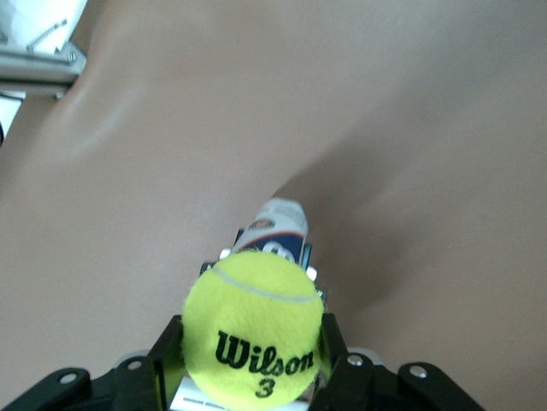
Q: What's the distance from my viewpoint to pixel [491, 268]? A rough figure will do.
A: 17 in.
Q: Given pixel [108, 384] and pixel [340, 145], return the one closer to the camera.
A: Pixel [108, 384] is closer to the camera.
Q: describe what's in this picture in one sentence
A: A yellow-green Wilson tennis ball is held between black gripper fingers, with a white and dark blue container behind it against a plain beige-brown background.
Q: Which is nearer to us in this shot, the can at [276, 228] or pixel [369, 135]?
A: The can at [276, 228].
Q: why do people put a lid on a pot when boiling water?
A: The lid traps heat, so the water boils faster.
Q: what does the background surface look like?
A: It's a plain, smooth beige-brown surface with soft shadows on it.
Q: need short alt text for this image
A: Wilson tennis ball in a black gripper
